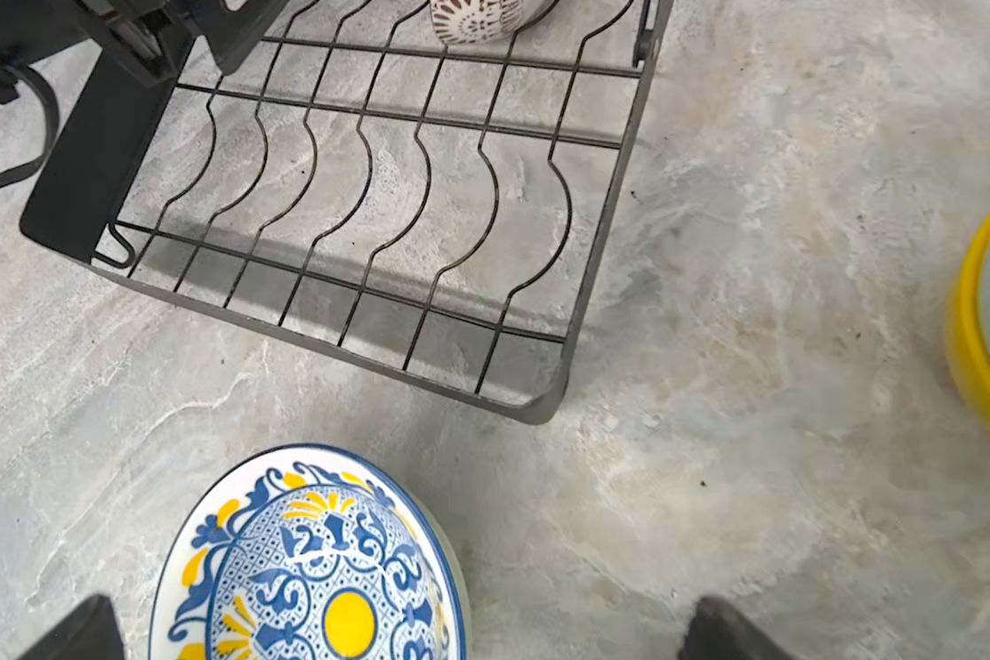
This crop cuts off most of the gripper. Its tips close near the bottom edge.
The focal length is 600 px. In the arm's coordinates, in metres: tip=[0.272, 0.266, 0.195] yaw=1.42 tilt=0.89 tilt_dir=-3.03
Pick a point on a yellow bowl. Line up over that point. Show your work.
Yellow bowl: at (977, 381)
Spot straight below the gripper: (542, 580)
Gap right in the picture ≈ 0.148 m
Gap up in the picture ≈ 0.060 m
Picture right, in the arm's axes = (cos(yaw), sin(yaw)) = (cos(1.42), sin(1.42)) = (0.150, 0.989)
Picture up, in the arm's axes = (-sin(yaw), cos(yaw)) = (-0.989, 0.150)
Move = gap right × picture right + gap up × picture up = 0.148 × (0.150, 0.989) + 0.060 × (-0.989, 0.150) = (-0.037, 0.155) m
Goal = tip + move = (0.272, 0.266) + (-0.037, 0.155) = (0.235, 0.421) m
Length of the move = √((-0.037)² + 0.155²) = 0.159 m
Lined up before moving (within 0.02 m)? 0.159 ≥ 0.02, so no
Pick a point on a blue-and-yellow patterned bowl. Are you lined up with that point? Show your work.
Blue-and-yellow patterned bowl: at (308, 617)
Spot straight below the gripper: (542, 580)
Gap right in the picture ≈ -0.094 m
Gap up in the picture ≈ -0.014 m
Picture right, in the arm's axes = (cos(yaw), sin(yaw)) = (cos(1.42), sin(1.42)) = (0.150, 0.989)
Picture up, in the arm's axes = (-sin(yaw), cos(yaw)) = (-0.989, 0.150)
Move = gap right × picture right + gap up × picture up = -0.094 × (0.150, 0.989) + (-0.014) × (-0.989, 0.150) = (0.000, -0.095) m
Goal = tip + move = (0.272, 0.266) + (0.000, -0.095) = (0.272, 0.171) m
Length of the move = √(0.000² + (-0.095)²) = 0.095 m
Lined up (within 0.02 m)? 0.095 ≥ 0.02, so no
